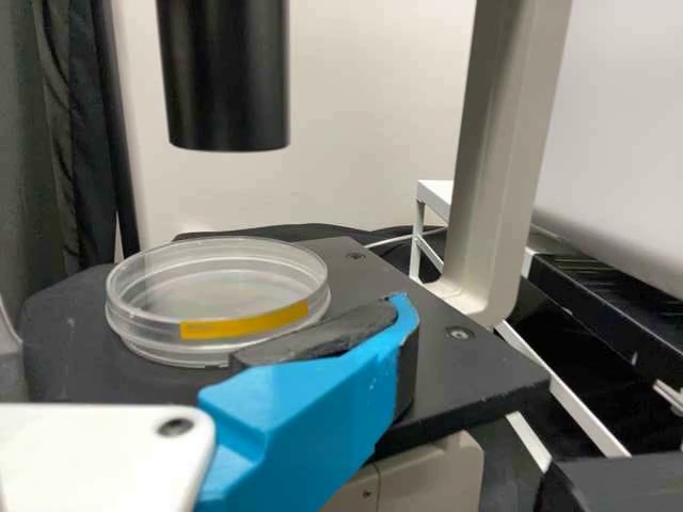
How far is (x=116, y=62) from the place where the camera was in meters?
0.950

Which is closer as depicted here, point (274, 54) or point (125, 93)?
point (274, 54)

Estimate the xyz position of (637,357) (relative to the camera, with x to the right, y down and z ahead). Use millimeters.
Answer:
(160, 56, 257)

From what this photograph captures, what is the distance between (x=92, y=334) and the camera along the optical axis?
0.197 meters

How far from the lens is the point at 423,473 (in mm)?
219

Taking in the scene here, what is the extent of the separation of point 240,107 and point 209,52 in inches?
0.77

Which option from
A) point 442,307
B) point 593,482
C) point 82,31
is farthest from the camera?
point 82,31

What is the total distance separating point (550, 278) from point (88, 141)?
94.5cm

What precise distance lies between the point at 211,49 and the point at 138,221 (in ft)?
3.258

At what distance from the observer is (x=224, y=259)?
0.776 feet

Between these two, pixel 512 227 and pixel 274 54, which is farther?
pixel 512 227

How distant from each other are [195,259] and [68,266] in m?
0.971

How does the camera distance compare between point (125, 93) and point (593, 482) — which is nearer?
point (593, 482)

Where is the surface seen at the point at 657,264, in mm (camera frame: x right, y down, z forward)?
(185, 7, 279)

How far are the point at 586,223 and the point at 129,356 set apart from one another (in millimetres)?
292

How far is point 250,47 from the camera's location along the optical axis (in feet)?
0.537

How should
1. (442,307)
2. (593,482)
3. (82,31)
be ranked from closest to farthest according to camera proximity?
(593,482)
(442,307)
(82,31)

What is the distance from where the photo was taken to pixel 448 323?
0.704 ft

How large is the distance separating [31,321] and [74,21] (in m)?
0.915

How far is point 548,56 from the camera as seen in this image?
0.693 ft

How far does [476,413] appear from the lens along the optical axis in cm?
16.7

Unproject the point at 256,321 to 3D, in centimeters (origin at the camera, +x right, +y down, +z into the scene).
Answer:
(-3.0, 2.6, 17.9)

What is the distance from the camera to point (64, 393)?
0.164 meters
